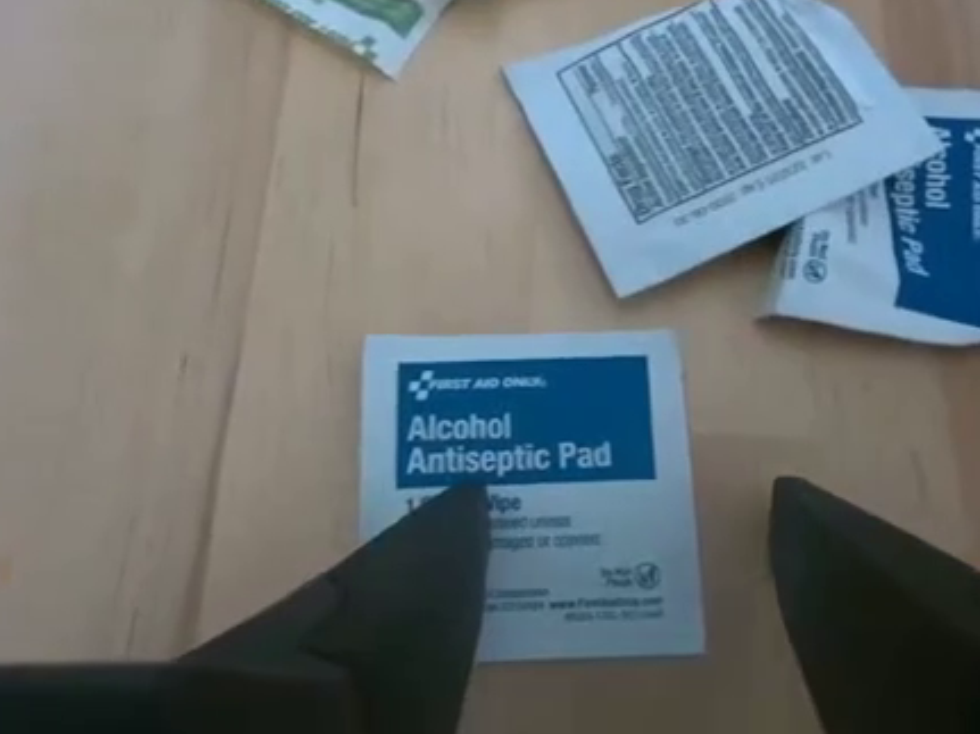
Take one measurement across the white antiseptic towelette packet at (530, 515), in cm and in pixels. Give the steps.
True size: about 4.4 cm
Opposite edges: (527, 336), (533, 657)
Size in pixels = sqrt((533 - 527)^2 + (657 - 336)^2) = 321 px
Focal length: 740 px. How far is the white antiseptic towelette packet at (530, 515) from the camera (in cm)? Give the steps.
Depth = focal length * true size / size in pixels = 740 * 4.4 / 321 = 10.1 cm
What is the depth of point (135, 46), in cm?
11.7
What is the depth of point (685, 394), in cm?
10.5
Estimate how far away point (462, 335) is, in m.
0.11
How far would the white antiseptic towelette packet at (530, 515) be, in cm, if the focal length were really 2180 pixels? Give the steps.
Depth = focal length * true size / size in pixels = 2180 * 4.4 / 321 = 29.9 cm
